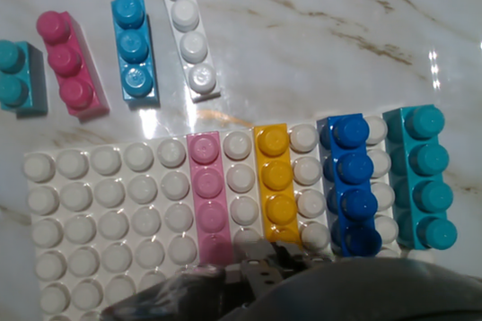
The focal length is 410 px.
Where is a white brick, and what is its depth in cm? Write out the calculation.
Location: (192, 43)
Opposite edges: (178, 51), (207, 43)
Apparent span = √((207 - 178)² + (51 - 43)²) = 30 px
Physical span ≈ 2.9 cm
Depth = focal length · physical span / apparent span = 410 · 2.9 / 30 = 39.6 cm
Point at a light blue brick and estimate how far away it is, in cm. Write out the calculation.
Location: (132, 47)
Opposite edges: (118, 54), (152, 50)
Apparent span = √((152 - 118)² + (54 - 50)²) = 34 px
Physical span ≈ 3.3 cm
Depth = focal length · physical span / apparent span = 410 · 3.3 / 34 = 39.8 cm
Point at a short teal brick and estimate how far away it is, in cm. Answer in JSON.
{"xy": [14, 74], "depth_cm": 38.4}
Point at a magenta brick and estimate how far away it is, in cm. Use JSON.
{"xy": [69, 60], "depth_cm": 36.6}
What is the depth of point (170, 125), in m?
0.423
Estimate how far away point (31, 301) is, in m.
0.419
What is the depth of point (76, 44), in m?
0.385
